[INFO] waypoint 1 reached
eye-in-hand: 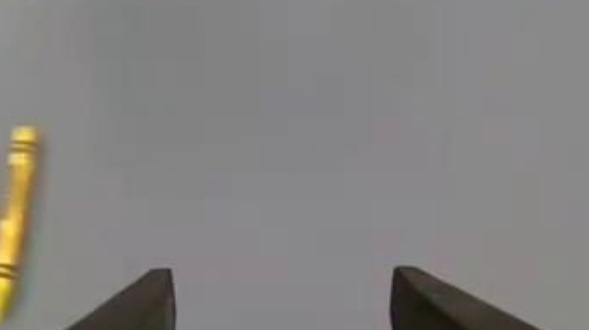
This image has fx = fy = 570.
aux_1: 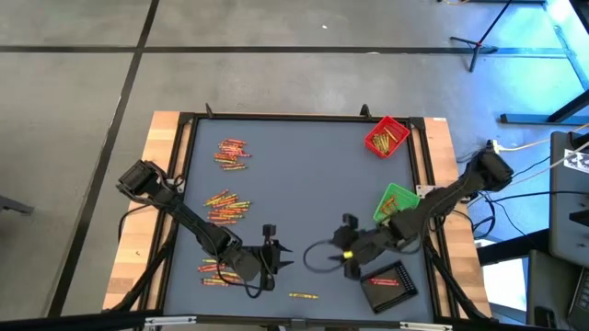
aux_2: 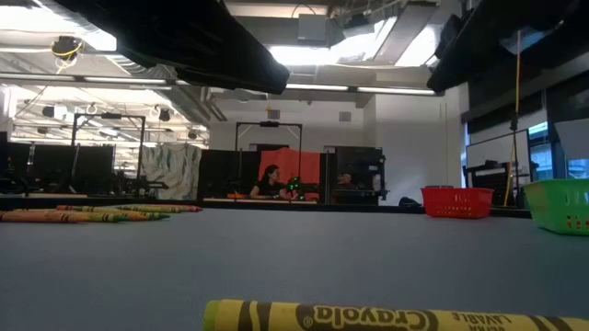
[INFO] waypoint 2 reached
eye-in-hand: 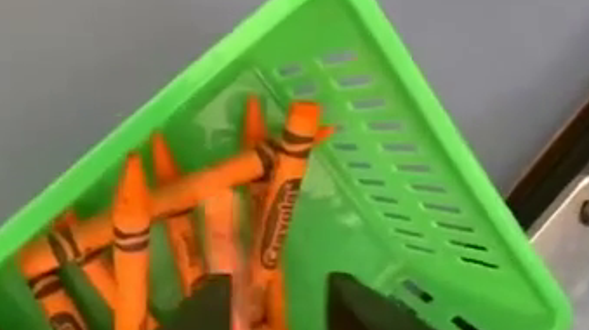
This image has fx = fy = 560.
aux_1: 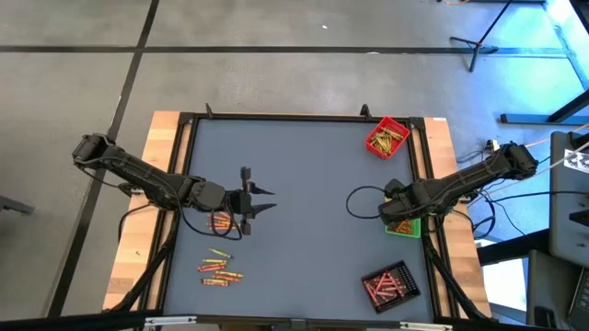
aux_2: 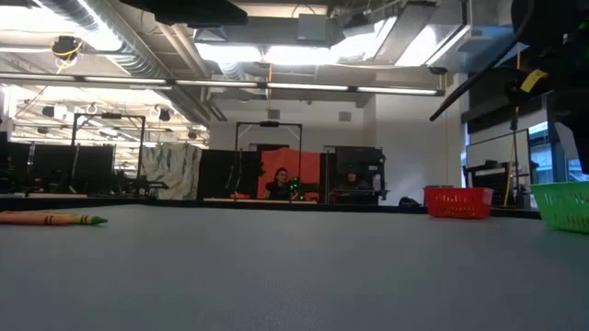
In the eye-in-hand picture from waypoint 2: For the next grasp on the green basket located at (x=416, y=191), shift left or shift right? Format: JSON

{"result": "right"}

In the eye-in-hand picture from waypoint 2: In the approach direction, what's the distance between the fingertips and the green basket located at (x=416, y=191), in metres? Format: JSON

{"result_m": 0.044}

